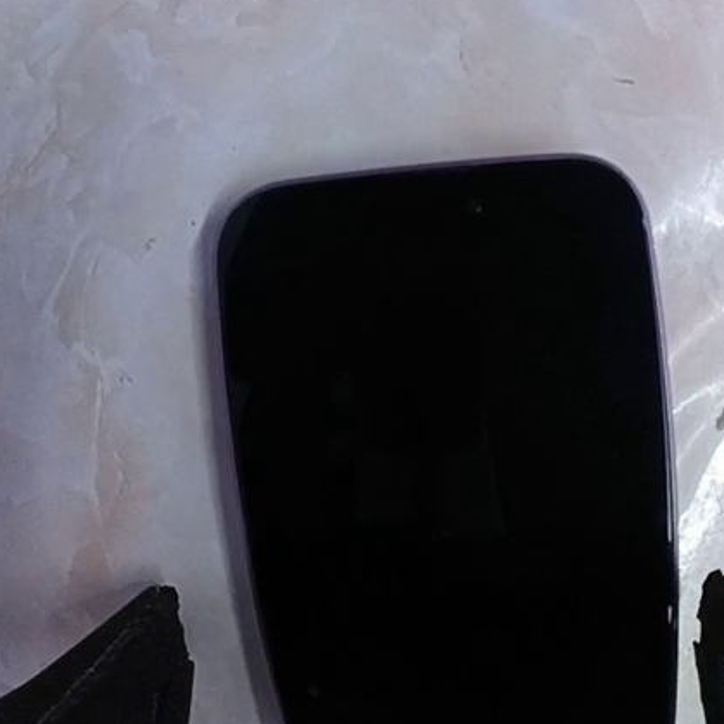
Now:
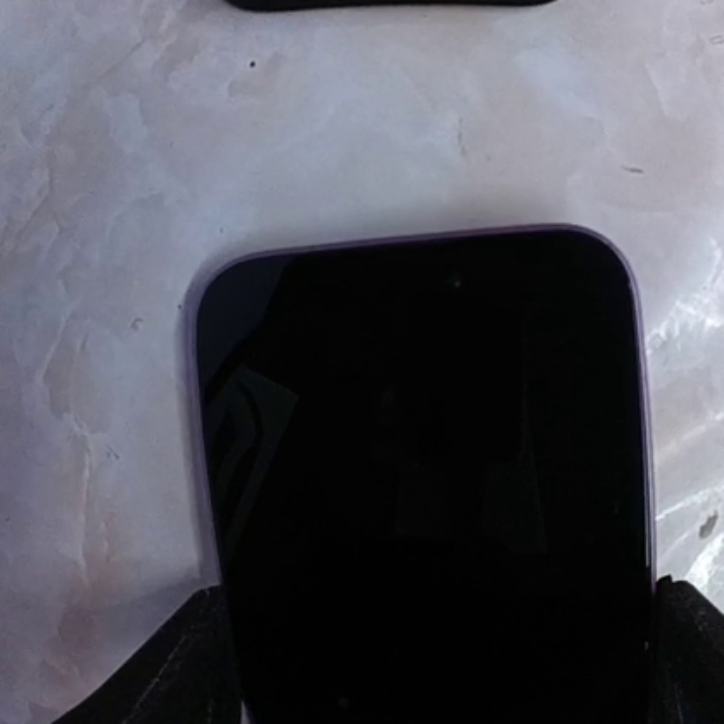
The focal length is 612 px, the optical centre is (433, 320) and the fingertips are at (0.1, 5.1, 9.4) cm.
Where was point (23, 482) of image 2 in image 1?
[30, 420]
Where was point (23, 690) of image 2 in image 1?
[33, 650]
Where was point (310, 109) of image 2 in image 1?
[317, 34]
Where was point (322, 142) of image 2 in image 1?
[330, 63]
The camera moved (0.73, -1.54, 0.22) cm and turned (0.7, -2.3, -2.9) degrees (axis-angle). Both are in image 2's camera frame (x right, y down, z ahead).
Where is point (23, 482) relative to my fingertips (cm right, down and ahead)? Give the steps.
Same point in image 1: (30, 420)
Lens distortion: too large to triangulate
Depth: about 9.7 cm
Right of the camera: about -8.0 cm
Down from the camera: about 3.1 cm
From the fingertips = (right, down, depth) - fingertips = (-8.0, 3.1, 9.7) - (0.1, 5.1, 9.4) = (-8.1, -2.0, 0.3) cm
Between the fingers? no
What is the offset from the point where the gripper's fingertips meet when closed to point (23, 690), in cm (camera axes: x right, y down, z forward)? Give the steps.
Same point in image 1: (33, 650)
Lens distortion: too large to triangulate
Depth: about 9.4 cm
Right of the camera: about -8.9 cm
Down from the camera: about 8.0 cm
From the fingertips = (right, down, depth) - fingertips = (-8.9, 8.0, 9.4) - (0.1, 5.1, 9.4) = (-9.0, 2.9, 0.0) cm
Between the fingers? no
